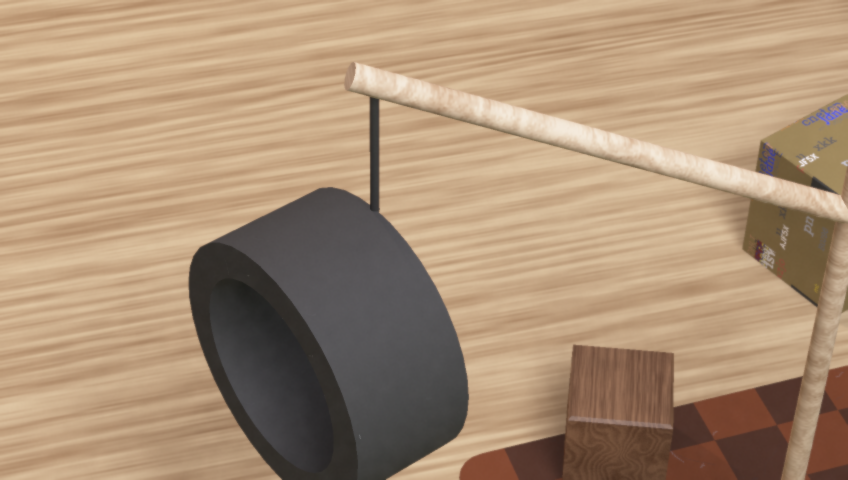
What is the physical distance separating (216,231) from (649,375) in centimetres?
27.0

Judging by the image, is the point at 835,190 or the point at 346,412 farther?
the point at 835,190

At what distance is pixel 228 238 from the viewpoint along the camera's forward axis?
677 millimetres

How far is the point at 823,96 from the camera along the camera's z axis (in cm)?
116.1

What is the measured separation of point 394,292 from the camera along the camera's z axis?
660 millimetres

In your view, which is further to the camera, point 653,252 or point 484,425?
point 653,252

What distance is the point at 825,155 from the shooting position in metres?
1.000

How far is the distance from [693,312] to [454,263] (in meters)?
0.129

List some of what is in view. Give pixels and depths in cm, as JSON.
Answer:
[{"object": "block", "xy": [618, 414], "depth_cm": 90.6}]

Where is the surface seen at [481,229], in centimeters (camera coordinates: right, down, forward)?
(3.1, -0.6, 107.1)

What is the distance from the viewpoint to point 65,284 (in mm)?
1035

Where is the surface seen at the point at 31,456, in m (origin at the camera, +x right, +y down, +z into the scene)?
(-0.189, 0.104, 0.947)

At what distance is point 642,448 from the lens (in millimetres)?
913

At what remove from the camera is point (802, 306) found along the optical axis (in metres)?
1.031

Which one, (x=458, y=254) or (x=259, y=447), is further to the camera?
(x=458, y=254)

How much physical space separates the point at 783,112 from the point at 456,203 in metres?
0.210

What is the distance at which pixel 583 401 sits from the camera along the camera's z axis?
2.991 feet

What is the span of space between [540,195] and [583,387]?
19.8cm
